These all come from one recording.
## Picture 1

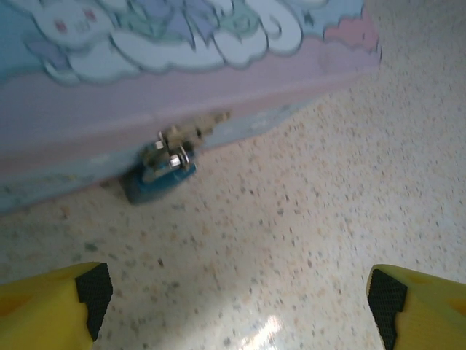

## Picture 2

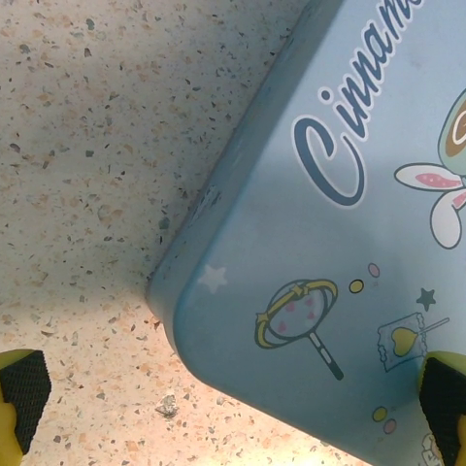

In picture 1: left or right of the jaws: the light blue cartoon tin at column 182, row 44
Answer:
left
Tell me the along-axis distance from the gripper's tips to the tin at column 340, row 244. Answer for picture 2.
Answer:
1.0 cm
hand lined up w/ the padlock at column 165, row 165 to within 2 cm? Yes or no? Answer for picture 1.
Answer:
no
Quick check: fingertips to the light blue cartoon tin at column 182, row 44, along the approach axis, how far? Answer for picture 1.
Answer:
0.7 cm
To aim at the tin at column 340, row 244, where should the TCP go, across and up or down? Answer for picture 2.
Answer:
2.5 cm right; 3.1 cm up
